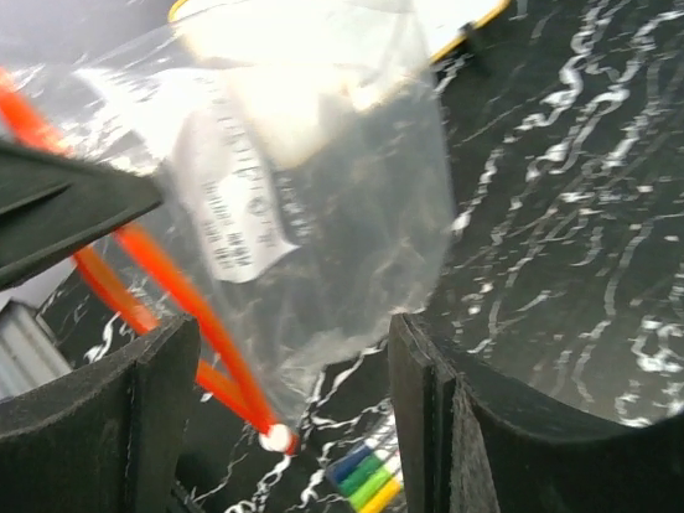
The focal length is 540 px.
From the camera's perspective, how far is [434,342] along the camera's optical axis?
11.7cm

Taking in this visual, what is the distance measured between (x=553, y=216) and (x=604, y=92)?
13.5cm

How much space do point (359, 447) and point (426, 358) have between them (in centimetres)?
35.5

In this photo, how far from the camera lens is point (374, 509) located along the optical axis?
0.413 meters

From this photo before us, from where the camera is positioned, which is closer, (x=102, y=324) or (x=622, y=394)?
(x=622, y=394)

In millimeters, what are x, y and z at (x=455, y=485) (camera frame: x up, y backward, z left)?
(-35, -83, -17)

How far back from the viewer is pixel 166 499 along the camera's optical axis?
11.6 cm

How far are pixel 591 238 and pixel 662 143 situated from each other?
0.106 m

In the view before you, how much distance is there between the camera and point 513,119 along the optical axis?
0.525m

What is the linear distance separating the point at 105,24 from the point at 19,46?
0.096 metres

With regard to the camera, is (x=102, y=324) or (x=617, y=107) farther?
(x=102, y=324)

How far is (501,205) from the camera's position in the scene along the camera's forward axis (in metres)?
0.493

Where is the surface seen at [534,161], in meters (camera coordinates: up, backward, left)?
(0.087, -0.499, -0.176)

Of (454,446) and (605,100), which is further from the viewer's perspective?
(605,100)

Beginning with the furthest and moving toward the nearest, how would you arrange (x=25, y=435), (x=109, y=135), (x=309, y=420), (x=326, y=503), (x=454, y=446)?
(x=309, y=420) → (x=326, y=503) → (x=109, y=135) → (x=454, y=446) → (x=25, y=435)

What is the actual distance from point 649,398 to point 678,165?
196 mm

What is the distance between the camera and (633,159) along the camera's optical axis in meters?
0.468

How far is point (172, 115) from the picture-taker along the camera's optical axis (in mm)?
243

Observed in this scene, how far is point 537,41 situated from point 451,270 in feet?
0.862

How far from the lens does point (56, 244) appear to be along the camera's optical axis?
0.683ft

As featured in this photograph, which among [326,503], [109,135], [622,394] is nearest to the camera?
[109,135]

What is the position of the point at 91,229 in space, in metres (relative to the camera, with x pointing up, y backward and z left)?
(0.011, -0.212, 0.101)

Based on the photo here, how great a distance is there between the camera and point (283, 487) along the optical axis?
45.3cm
